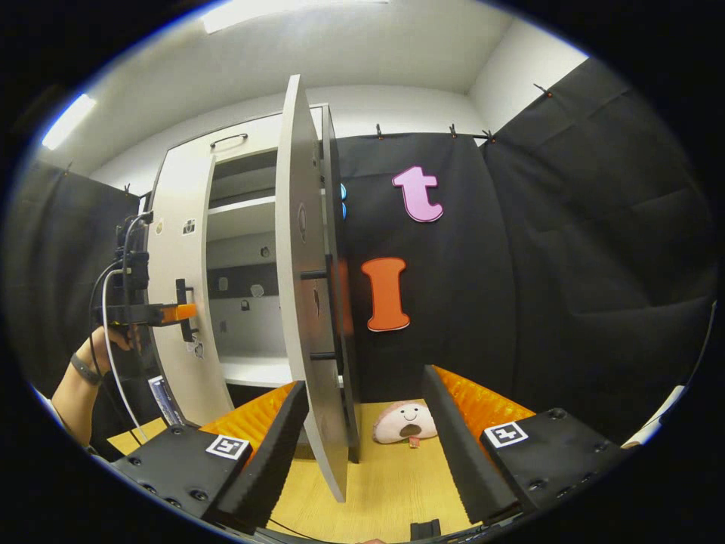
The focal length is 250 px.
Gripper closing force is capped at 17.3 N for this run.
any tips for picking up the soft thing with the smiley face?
Close the jaws gently around its body so you don't squash it more than needed.

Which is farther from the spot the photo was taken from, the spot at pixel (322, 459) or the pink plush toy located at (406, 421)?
The pink plush toy located at (406, 421).

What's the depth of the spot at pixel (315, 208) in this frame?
Roughly 37.4 cm.

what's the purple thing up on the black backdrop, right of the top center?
It's a cutout of a lowercase letter t.

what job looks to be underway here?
opening or closing a cabinet

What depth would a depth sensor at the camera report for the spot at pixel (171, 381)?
Roughly 44.6 cm.

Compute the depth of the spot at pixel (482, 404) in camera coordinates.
Roughly 8.8 cm.

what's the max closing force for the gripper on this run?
It's capped at 17.3 N.

